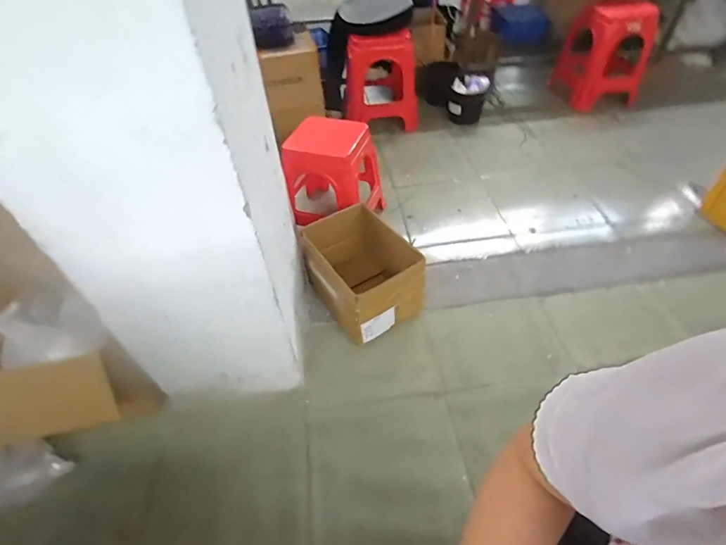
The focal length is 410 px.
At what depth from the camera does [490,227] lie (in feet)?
5.563

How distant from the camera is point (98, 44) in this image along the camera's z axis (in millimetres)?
563

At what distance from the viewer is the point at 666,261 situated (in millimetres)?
1479

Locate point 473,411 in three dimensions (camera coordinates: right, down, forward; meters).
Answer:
(0.306, 0.386, 1.129)

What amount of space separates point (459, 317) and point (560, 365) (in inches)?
12.57

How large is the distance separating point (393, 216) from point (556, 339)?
0.805 m

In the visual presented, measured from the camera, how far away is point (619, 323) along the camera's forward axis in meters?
1.307

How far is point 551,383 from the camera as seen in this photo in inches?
45.64

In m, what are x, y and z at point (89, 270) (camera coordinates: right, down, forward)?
(-0.506, -0.003, 0.752)

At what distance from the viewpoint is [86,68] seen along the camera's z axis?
55.9 centimetres

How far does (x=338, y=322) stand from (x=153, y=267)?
690 mm

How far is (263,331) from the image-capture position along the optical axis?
3.212 feet

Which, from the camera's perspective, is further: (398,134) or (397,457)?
(398,134)

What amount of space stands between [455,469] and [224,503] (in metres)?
0.604

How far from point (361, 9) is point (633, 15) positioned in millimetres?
1424

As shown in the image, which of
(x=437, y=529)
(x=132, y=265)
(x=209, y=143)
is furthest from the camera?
(x=437, y=529)

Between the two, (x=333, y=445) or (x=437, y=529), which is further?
(x=333, y=445)

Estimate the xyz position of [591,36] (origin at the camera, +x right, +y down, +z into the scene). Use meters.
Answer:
(1.303, -1.343, 2.314)

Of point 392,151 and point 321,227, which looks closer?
point 321,227

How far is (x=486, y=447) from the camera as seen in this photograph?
106.5 cm

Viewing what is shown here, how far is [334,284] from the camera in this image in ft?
4.002

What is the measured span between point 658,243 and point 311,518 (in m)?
1.498

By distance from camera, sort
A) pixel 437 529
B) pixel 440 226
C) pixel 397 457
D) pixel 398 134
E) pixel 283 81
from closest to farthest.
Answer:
pixel 437 529, pixel 397 457, pixel 440 226, pixel 283 81, pixel 398 134
